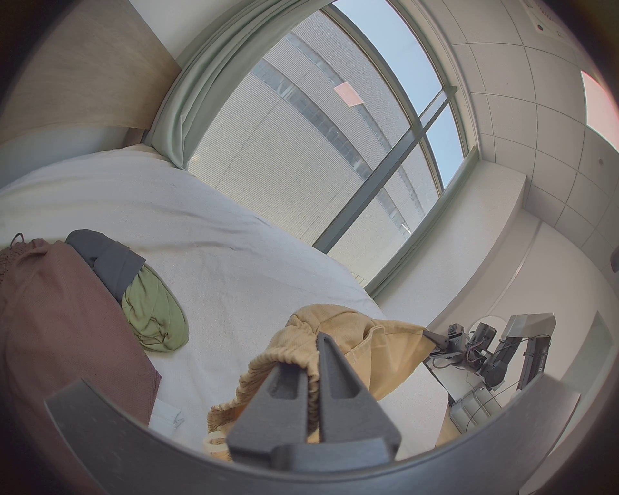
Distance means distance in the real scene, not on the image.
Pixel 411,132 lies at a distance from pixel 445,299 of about 1.83 m.
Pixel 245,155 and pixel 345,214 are 0.98 m apart.
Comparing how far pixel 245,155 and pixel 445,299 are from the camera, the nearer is pixel 245,155.
